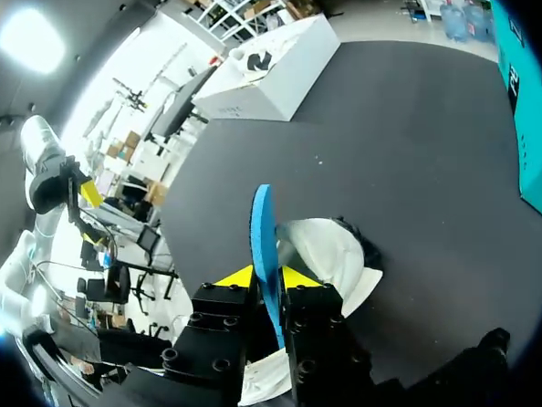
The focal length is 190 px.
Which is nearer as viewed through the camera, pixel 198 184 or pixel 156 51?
pixel 198 184

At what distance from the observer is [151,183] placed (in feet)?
11.24

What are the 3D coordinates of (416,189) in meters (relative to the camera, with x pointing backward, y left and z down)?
(-0.172, -0.164, -0.014)

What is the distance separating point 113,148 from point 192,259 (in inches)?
152.21

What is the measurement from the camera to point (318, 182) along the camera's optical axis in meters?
0.26

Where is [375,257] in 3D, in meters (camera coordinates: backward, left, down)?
(-0.179, -0.112, 0.059)

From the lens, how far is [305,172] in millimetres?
279

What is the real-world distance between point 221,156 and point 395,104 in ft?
1.28

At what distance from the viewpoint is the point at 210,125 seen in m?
0.59

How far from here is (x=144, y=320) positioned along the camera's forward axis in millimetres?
2020

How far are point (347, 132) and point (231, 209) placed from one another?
0.787 ft

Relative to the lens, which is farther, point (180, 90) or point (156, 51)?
point (156, 51)

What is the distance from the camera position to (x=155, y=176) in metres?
3.09

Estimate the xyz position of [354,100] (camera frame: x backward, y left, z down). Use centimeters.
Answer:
(-26.5, -13.9, -16.8)

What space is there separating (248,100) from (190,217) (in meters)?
0.30

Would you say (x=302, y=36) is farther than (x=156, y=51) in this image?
No

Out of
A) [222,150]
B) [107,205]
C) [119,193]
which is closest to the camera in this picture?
[222,150]

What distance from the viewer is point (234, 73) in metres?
0.55

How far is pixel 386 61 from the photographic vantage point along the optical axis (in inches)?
9.57

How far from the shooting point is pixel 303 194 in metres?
0.27

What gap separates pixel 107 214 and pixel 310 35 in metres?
2.13

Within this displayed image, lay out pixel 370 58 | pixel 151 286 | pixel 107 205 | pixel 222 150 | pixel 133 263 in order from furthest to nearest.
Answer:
pixel 151 286 → pixel 133 263 → pixel 107 205 → pixel 222 150 → pixel 370 58

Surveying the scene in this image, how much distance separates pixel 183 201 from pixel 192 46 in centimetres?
482.0
